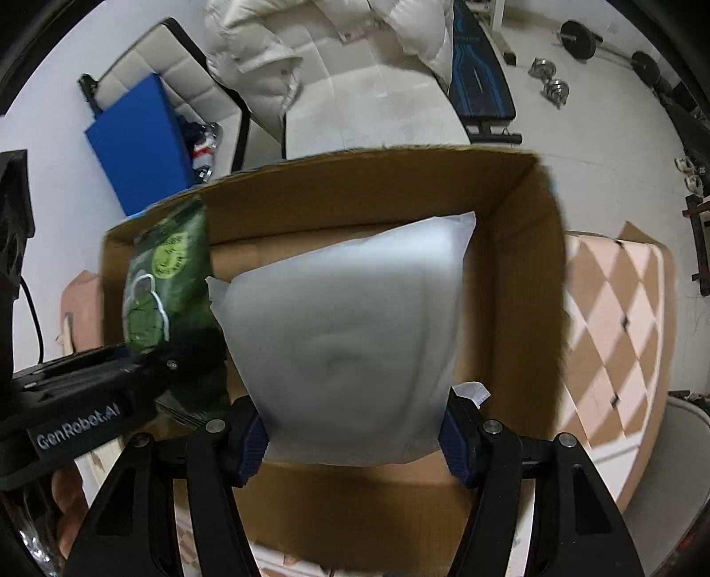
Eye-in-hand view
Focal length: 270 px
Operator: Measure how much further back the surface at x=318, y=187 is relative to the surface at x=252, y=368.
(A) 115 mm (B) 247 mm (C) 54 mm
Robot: (C)
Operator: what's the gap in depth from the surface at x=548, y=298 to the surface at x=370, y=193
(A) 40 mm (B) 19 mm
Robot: (A)
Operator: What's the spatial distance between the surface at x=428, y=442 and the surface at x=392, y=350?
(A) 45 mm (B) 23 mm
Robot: (A)
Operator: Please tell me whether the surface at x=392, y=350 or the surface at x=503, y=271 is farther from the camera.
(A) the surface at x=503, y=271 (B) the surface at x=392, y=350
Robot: (A)
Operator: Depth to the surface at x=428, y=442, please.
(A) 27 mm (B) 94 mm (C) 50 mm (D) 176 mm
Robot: (B)
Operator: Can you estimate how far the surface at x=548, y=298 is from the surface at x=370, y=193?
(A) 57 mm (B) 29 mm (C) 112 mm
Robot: (C)
